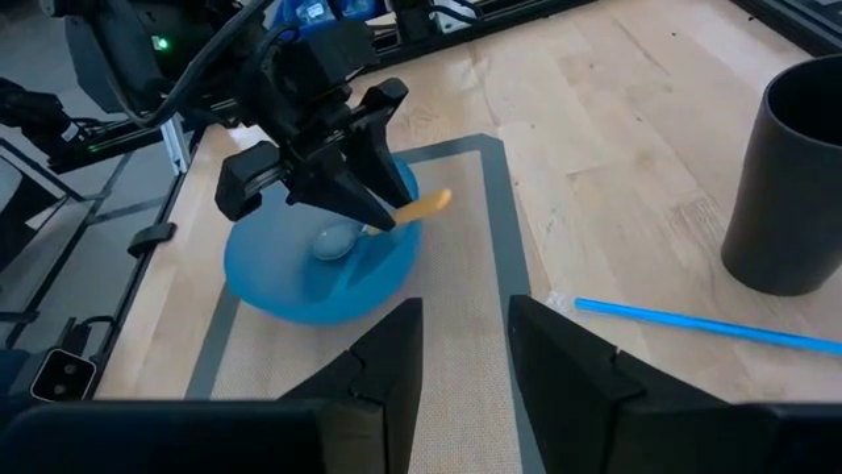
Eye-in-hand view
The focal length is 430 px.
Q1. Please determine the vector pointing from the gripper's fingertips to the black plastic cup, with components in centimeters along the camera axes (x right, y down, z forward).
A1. (19.8, -1.4, 13.5)

